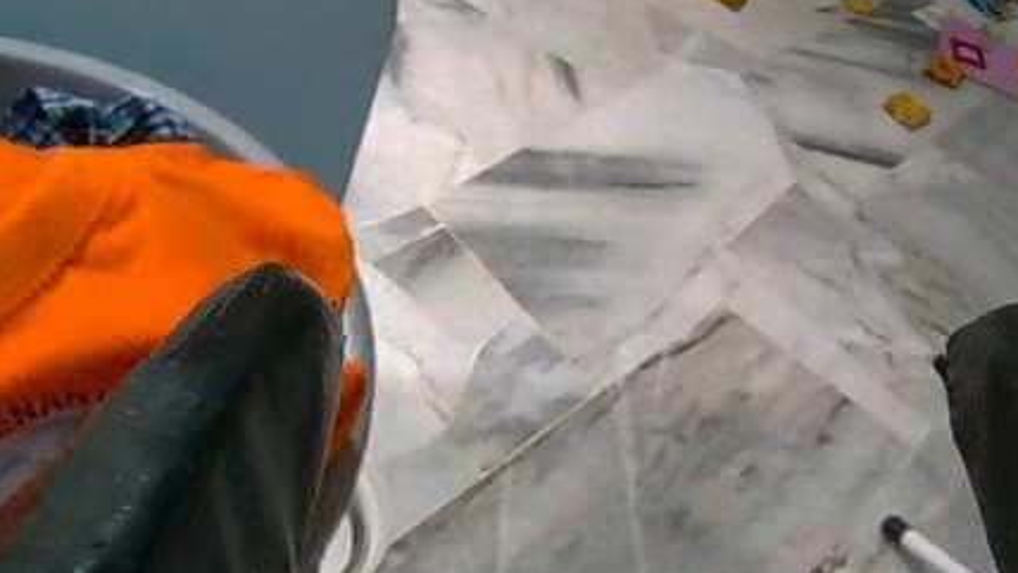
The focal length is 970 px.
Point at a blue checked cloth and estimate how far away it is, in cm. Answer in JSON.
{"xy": [48, 120], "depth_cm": 37.9}
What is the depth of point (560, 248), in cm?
121.9
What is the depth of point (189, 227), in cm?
26.3
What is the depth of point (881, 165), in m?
1.520
